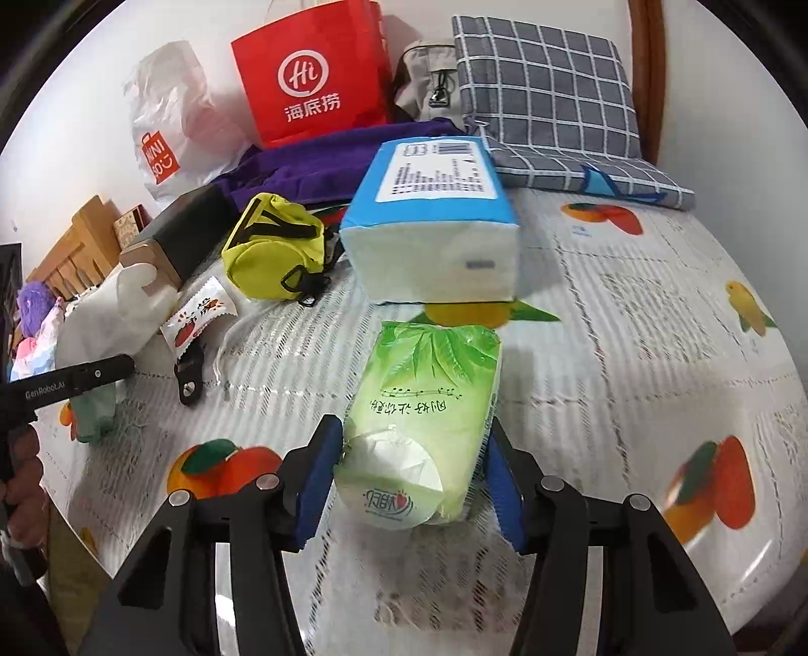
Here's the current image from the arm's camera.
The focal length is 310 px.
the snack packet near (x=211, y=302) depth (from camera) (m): 0.20
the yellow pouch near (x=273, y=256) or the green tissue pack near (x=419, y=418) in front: green tissue pack
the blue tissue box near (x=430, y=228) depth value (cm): 14
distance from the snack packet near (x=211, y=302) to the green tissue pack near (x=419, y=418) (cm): 19
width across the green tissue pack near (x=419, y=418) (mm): 52
